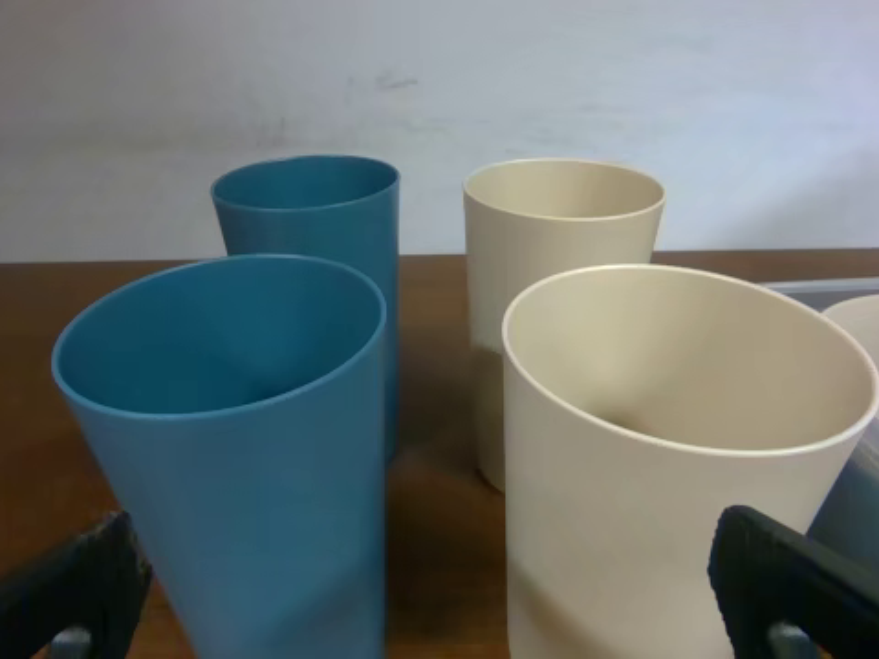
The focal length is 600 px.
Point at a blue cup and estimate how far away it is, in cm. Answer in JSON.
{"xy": [218, 365], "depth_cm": 20.9}
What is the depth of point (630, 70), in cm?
53.7
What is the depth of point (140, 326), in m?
0.183
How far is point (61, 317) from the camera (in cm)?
52.6
